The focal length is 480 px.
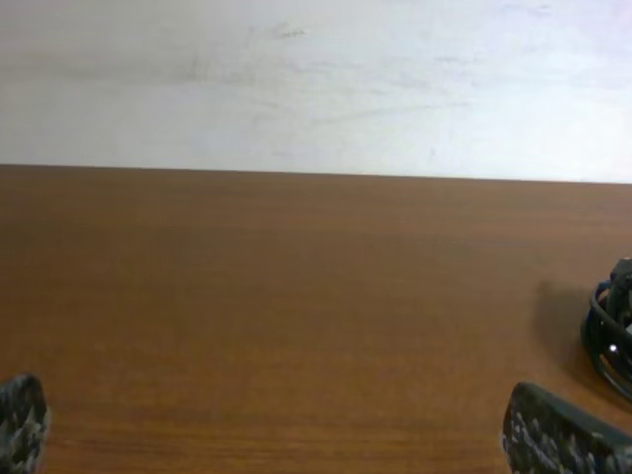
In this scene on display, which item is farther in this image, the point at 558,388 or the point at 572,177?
the point at 572,177

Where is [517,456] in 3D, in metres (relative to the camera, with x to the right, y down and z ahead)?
(0.039, 0.043, 0.095)

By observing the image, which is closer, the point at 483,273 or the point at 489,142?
the point at 483,273

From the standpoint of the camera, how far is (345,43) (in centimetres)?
54.9

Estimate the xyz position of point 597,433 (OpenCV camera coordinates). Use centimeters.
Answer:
(4.3, 3.0, 7.5)

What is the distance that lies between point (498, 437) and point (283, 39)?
45.3 cm

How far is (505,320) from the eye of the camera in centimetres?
38.9

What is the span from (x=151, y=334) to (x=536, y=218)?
1.376ft

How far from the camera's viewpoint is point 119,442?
0.277 metres

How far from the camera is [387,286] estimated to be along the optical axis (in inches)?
16.69

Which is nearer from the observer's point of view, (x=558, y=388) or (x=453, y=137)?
(x=558, y=388)

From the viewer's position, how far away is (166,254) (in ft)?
1.481

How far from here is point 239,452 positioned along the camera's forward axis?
27.6 cm

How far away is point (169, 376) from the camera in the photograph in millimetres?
323

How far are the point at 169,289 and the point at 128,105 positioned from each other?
0.298 metres

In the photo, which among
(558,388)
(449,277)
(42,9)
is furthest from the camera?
(42,9)

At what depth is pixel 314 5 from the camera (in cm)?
52.9

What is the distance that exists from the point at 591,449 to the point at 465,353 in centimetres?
29.3

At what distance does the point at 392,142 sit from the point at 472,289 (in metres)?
0.246

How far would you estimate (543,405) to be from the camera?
0.289ft

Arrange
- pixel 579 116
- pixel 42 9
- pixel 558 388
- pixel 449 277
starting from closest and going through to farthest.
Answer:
pixel 558 388 < pixel 449 277 < pixel 42 9 < pixel 579 116

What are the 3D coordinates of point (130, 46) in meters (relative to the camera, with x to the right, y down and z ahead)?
(-0.219, -0.226, 0.553)

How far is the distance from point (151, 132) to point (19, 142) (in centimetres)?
18.4
